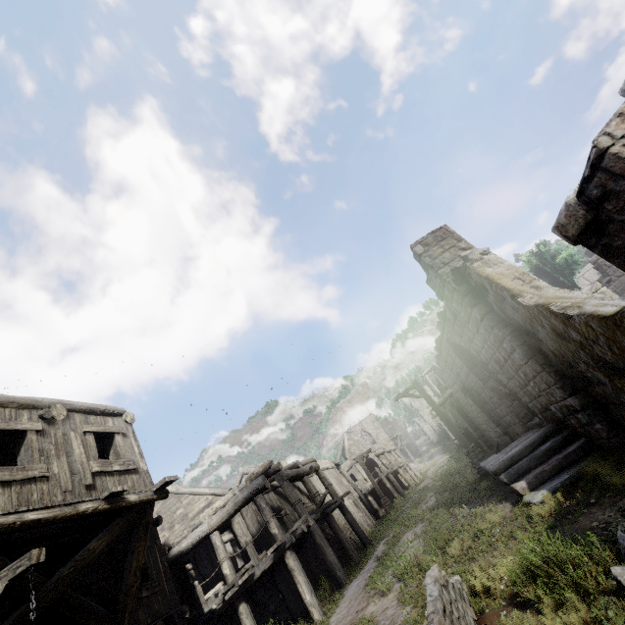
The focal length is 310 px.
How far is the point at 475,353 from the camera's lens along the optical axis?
38.2 ft

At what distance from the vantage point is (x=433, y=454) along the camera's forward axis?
56.9 metres

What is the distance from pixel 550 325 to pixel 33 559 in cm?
994

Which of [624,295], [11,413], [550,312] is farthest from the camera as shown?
[624,295]

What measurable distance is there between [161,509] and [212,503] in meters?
3.59

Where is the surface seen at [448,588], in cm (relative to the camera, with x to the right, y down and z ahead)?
(224, 452, 514)

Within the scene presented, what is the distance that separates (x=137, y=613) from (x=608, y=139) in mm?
14319

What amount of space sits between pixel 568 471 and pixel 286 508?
45.4 ft

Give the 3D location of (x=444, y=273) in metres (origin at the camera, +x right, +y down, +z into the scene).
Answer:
(3.83, -1.13, 9.08)

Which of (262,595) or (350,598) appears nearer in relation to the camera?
(350,598)

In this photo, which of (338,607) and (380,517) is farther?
(380,517)

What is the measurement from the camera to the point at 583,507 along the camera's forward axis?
6.02m

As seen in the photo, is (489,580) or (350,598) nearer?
(489,580)

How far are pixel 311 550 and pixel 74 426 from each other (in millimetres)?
13395

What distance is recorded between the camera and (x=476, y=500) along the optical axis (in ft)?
36.0

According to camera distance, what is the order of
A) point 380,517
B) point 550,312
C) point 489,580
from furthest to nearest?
1. point 380,517
2. point 550,312
3. point 489,580

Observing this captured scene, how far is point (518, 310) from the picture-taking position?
283 inches

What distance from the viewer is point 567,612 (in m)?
4.01

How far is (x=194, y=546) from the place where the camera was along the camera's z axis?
12.7 m

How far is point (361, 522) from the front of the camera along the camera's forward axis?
23.1 metres

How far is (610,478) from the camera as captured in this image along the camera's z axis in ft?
20.4

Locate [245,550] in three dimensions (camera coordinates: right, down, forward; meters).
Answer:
(-2.93, 10.51, 13.81)

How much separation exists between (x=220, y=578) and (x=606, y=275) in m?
28.7
